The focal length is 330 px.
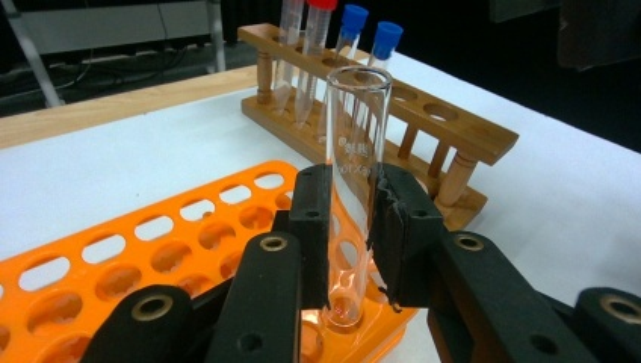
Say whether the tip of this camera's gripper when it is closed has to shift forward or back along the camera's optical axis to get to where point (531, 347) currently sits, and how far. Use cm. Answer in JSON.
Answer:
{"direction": "back", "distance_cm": 6.9}

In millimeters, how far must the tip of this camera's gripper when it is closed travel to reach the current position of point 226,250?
73

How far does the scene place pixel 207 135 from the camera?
1.006ft

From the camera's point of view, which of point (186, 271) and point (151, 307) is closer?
point (151, 307)

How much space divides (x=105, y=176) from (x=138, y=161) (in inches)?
1.06

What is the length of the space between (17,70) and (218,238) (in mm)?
2127

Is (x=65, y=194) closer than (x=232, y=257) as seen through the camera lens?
No

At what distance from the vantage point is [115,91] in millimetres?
1547

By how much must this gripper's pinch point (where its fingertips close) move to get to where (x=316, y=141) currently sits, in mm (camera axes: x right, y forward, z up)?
(-13, 178, 42)

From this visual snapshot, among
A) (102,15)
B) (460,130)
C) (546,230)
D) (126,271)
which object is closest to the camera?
(126,271)

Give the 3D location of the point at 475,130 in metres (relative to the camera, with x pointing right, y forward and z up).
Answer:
(0.092, 0.191, 0.030)

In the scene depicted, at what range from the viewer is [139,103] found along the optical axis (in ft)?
1.23

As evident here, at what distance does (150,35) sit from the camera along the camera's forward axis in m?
1.47

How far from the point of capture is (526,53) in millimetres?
686

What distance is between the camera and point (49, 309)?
0.13m

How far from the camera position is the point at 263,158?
0.29 meters

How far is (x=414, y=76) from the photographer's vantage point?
1.527 feet

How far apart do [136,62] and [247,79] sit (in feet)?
5.61

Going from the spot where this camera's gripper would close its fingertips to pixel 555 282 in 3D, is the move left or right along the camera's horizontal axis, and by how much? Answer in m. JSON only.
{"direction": "right", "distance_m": 0.148}

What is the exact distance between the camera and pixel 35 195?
229mm

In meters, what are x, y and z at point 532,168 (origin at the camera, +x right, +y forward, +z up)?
(0.210, 0.319, 0.013)

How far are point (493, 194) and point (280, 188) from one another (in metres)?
0.20

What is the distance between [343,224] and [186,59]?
2123mm

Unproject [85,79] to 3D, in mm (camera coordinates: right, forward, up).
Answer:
(-1151, 1598, 503)

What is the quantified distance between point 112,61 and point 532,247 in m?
2.13

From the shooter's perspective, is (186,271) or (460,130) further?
(460,130)

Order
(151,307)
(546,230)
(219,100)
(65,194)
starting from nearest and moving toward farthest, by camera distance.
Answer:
(151,307), (65,194), (546,230), (219,100)
